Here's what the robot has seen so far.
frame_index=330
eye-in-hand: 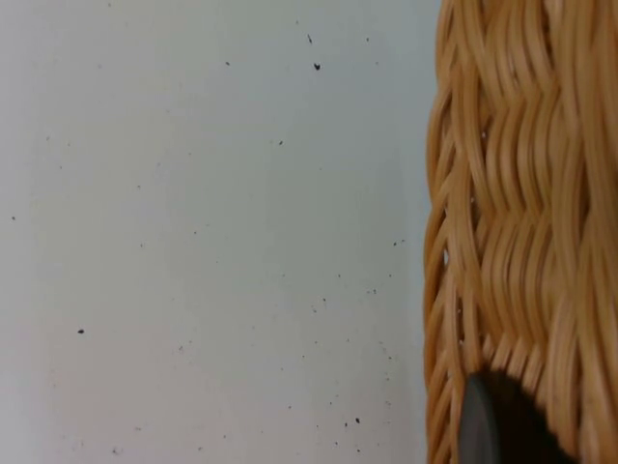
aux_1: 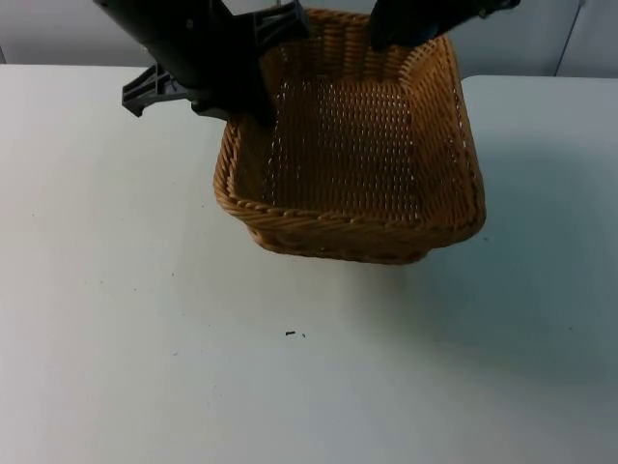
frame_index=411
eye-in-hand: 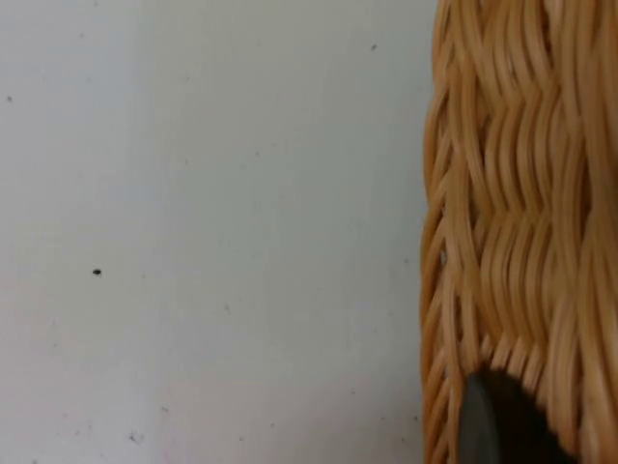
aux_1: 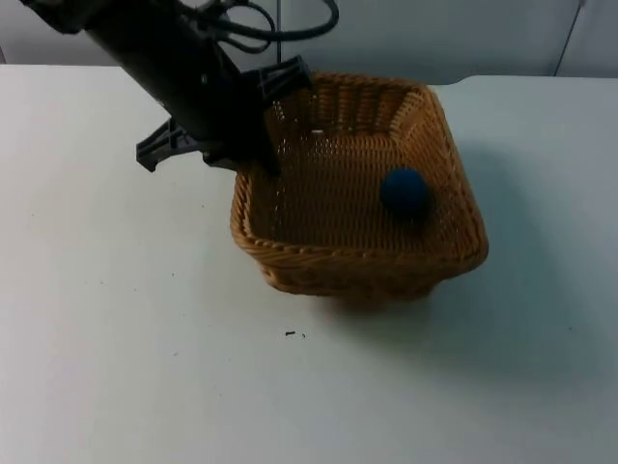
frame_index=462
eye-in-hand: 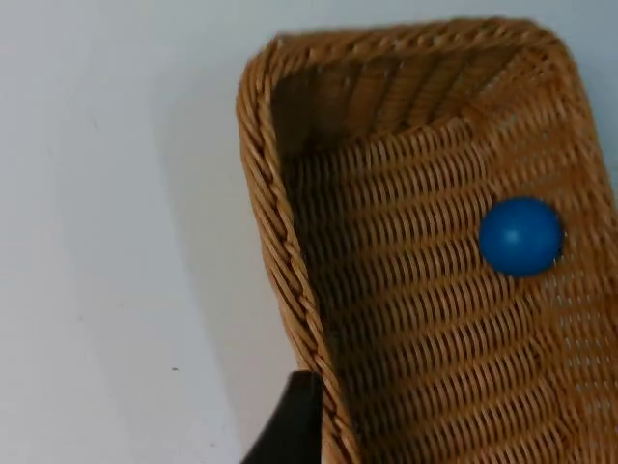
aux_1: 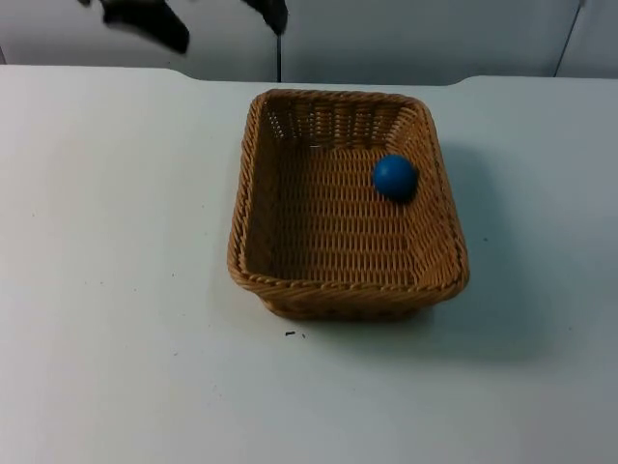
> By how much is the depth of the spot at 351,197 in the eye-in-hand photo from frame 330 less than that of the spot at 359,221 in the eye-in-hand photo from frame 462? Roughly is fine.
9 centimeters.
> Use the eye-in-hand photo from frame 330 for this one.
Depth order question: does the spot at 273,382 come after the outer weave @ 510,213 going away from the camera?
Yes.
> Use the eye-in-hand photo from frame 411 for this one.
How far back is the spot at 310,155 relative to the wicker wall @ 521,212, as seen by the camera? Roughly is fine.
6 centimeters.
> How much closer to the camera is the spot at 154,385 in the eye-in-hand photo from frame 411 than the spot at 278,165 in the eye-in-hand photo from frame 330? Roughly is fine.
8 centimeters.
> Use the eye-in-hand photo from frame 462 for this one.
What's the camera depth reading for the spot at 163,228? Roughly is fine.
30 centimeters.
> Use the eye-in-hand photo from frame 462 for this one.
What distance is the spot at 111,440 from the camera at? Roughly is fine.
29 centimeters.
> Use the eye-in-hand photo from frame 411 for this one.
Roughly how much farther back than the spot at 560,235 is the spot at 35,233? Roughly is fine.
4 centimeters.
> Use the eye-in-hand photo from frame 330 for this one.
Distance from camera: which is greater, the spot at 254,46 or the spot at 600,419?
The spot at 254,46.
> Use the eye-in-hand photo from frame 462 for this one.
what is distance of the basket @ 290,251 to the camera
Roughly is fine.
25 centimeters.
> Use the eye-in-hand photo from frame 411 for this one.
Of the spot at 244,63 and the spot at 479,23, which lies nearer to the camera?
The spot at 479,23.
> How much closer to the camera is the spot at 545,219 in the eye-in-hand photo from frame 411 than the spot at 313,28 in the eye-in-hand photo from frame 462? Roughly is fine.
25 centimeters.
